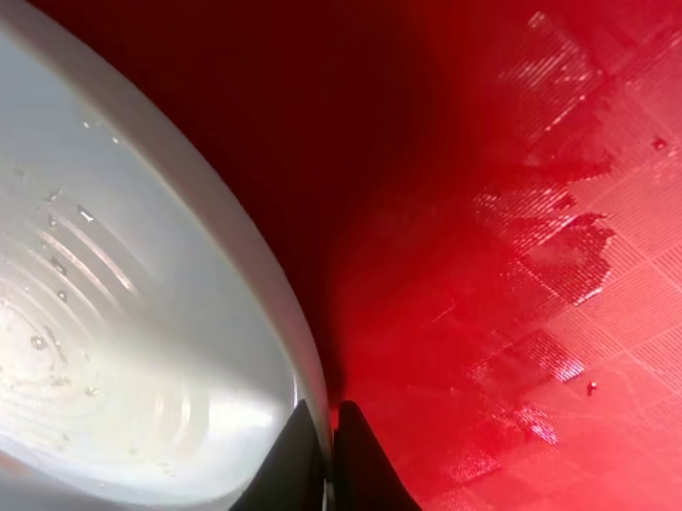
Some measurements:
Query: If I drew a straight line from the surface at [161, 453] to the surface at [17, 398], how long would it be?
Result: About 4.3 centimeters apart.
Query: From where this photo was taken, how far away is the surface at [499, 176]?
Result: 6.9 centimeters from the camera.
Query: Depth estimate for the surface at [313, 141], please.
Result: 7.3 centimeters.
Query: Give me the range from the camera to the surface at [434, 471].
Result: I'd estimate 10.9 centimeters.
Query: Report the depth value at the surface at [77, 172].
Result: Maybe 7.9 centimeters.
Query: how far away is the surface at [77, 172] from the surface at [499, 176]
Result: 7.0 centimeters or so.
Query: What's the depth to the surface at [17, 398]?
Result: 12.3 centimeters or so.
